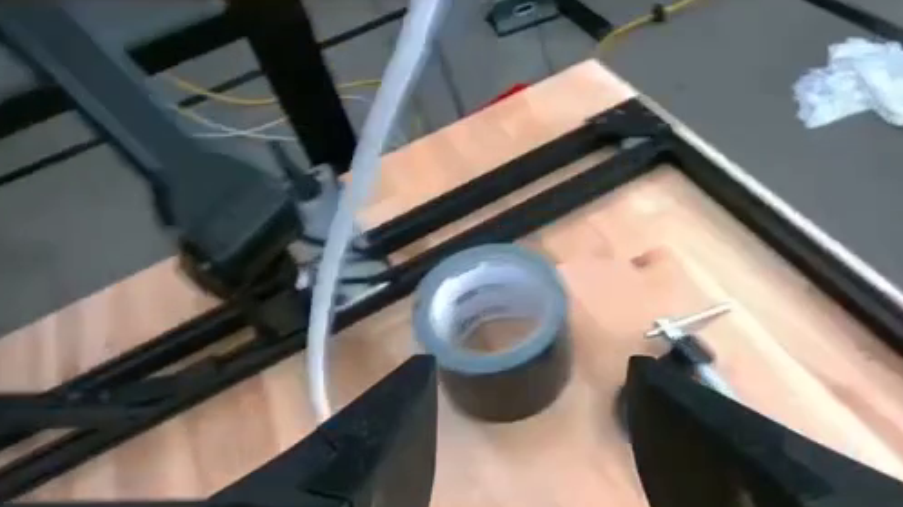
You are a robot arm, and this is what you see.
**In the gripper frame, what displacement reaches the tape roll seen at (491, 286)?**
3 millimetres to the left / 102 millimetres down / 307 millimetres forward

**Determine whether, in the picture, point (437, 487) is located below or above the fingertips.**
below

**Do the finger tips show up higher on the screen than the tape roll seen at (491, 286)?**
no

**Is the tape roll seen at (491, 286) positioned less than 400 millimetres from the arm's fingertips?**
yes

